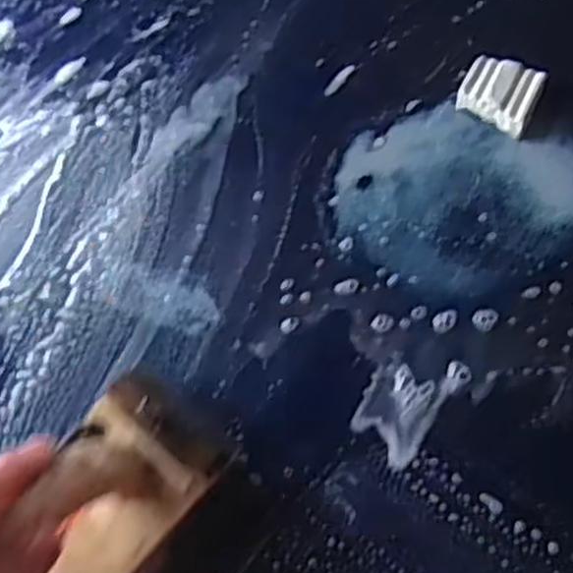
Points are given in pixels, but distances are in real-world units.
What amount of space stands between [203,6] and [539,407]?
1.396 ft

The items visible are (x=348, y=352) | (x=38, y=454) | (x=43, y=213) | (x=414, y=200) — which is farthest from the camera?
(x=43, y=213)

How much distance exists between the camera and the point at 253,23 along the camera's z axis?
2.059 feet

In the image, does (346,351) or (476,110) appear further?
(476,110)

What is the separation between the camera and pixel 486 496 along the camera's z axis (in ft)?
1.28

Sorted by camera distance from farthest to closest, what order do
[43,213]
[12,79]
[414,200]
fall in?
[12,79] → [43,213] → [414,200]

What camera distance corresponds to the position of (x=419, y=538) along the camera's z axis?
38.7cm

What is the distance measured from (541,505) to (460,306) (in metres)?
0.12

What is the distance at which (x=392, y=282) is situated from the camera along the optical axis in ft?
1.53

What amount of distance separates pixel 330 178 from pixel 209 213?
0.08 meters

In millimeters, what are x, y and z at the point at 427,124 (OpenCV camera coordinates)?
(97, -111, 534)

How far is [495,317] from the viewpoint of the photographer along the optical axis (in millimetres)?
440

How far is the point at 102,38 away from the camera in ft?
2.13

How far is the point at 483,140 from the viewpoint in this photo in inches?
20.46

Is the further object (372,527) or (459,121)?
(459,121)

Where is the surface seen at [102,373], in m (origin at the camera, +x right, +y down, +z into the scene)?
(-0.106, 0.052, 0.471)

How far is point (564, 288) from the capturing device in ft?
1.46

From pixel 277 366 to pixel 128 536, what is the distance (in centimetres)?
12.1

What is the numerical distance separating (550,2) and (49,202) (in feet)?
1.30

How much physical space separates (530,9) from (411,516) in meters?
0.40

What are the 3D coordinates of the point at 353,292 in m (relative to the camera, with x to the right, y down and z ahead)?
(0.040, 0.004, 0.466)

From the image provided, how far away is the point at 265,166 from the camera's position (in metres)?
0.53

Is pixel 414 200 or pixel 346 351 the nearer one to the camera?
pixel 346 351
